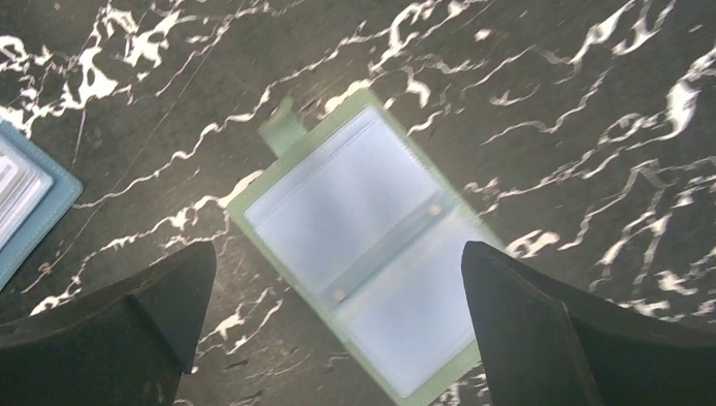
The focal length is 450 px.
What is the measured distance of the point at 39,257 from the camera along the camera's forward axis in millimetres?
247

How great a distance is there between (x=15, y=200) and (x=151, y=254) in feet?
0.247

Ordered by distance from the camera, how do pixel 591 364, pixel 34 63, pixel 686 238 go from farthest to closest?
pixel 686 238 → pixel 34 63 → pixel 591 364

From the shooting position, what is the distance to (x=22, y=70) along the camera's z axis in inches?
9.46

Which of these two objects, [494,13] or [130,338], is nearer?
[130,338]

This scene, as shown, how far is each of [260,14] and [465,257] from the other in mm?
181

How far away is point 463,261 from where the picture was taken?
148 millimetres

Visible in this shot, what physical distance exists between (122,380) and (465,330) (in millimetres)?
203

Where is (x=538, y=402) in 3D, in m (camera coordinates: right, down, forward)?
(0.037, 0.041, 0.094)

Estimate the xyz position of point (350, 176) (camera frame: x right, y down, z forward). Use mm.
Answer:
(-4, -15, 246)

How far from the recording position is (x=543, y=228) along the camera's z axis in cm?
26.1

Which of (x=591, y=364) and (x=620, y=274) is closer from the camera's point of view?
(x=591, y=364)

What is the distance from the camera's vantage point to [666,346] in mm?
58

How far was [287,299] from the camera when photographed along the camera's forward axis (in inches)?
10.05

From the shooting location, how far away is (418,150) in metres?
0.250

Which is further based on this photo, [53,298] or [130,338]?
[53,298]

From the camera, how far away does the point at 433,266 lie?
0.827 feet

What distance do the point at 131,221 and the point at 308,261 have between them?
103mm

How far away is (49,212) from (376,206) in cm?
18.2

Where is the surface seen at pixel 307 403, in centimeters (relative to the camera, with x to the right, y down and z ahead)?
(-2.9, 11.6, 26.0)

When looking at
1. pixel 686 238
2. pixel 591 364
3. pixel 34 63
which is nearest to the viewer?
pixel 591 364

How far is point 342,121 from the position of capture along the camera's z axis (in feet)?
0.806
